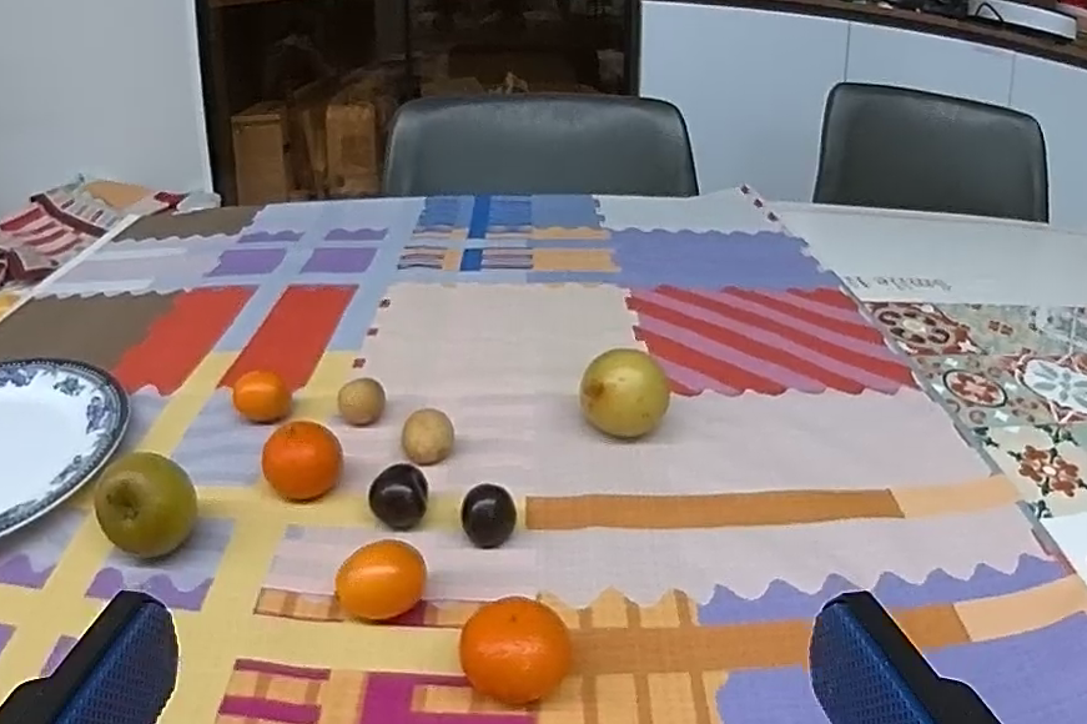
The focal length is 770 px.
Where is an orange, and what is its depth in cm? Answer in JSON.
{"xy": [514, 643], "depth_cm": 25.3}
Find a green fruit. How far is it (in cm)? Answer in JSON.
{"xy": [146, 502], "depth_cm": 31.1}
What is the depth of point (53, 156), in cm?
171.0
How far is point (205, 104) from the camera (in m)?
1.372
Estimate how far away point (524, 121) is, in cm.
87.9
